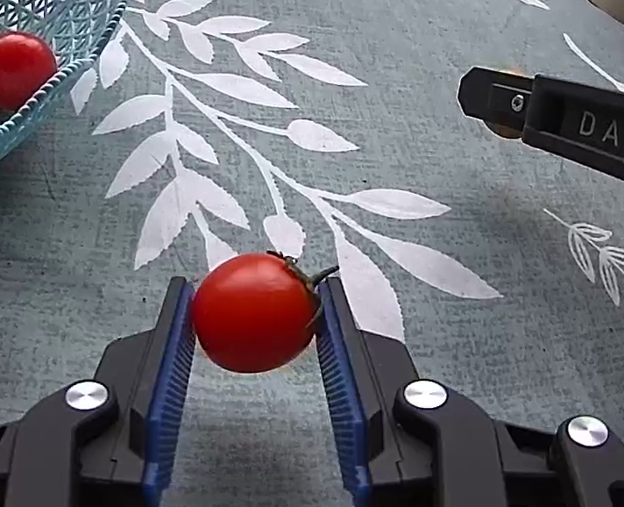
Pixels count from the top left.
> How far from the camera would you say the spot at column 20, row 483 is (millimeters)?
58 mm.
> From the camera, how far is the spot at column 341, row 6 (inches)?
11.4 in.
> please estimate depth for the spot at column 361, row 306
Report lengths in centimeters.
17.5 cm.
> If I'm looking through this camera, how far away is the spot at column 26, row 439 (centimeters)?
6.6 cm.
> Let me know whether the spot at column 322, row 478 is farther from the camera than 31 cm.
No.
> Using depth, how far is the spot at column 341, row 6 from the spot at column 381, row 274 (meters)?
0.184 m.
